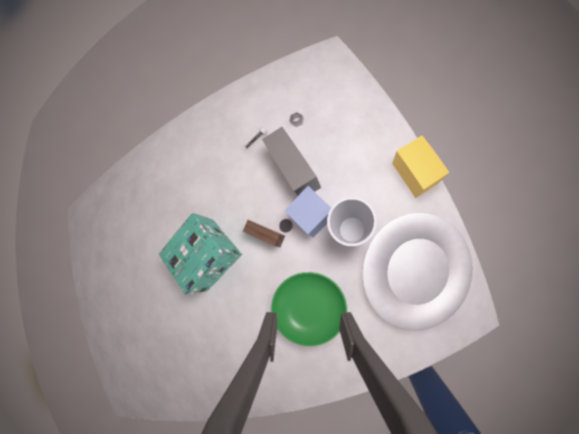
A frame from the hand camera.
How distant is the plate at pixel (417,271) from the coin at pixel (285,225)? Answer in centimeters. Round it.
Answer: 25 cm.
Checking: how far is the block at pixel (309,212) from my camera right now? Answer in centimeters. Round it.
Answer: 39 cm.
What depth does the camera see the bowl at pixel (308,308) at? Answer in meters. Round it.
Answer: 0.42 m.
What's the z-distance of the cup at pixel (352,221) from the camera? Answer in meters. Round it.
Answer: 0.42 m.
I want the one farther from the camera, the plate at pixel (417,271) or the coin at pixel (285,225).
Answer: The coin.
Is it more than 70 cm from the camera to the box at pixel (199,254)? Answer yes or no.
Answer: No.
